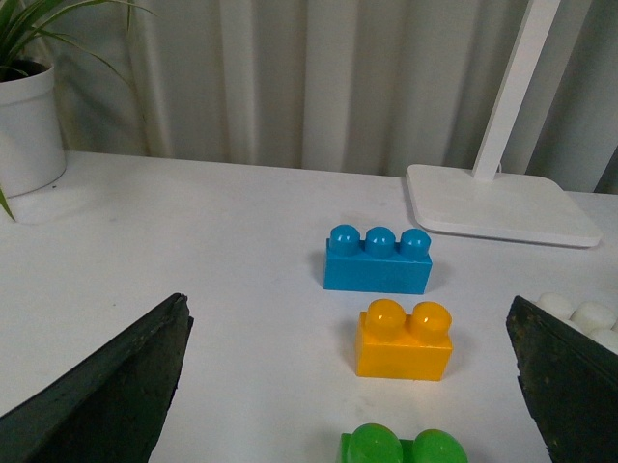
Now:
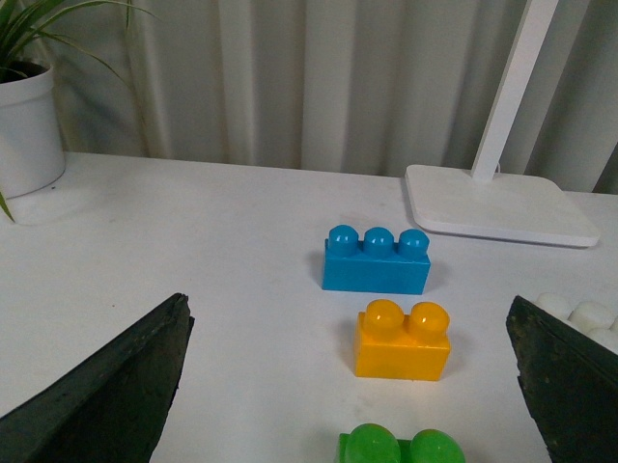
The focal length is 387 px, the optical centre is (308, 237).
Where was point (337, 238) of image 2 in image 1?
[339, 238]
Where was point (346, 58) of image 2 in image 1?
[347, 57]
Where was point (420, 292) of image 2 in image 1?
[422, 292]
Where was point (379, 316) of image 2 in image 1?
[380, 316]
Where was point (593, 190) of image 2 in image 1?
[594, 190]
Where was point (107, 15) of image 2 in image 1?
[108, 14]
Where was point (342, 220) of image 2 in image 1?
[343, 219]
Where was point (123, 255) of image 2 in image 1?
[124, 254]
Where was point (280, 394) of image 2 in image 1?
[282, 394]
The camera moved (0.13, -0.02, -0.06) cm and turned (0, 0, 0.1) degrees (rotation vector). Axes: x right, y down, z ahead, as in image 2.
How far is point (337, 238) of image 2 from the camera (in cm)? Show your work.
Same point in image 1: (339, 238)
Lens distortion: small
Corrected for the turn = (339, 238) rotated by (0, 0, -0.1) degrees = (339, 238)
Disparity in x = 339 − 337 = 2 px, too small to triangulate
Depth ≈ 35.5 cm
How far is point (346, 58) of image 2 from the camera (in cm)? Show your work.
Same point in image 1: (347, 57)
Lens distortion: small
Corrected for the turn = (347, 57) rotated by (0, 0, -0.1) degrees = (347, 57)
Disparity in x = 347 − 346 = 1 px, too small to triangulate
Depth ≈ 56.7 cm
